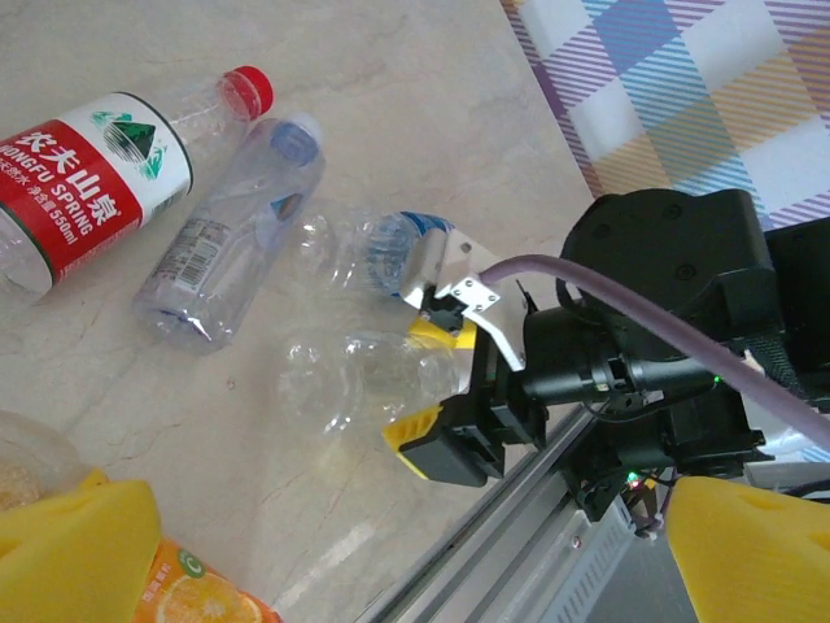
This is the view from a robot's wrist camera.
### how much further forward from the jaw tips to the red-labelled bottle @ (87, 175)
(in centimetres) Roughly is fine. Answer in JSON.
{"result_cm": 17}

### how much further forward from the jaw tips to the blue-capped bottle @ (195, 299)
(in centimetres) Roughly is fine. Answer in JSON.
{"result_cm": 17}

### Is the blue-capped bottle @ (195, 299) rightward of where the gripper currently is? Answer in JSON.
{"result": false}

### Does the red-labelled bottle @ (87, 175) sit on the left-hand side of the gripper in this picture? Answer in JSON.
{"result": true}

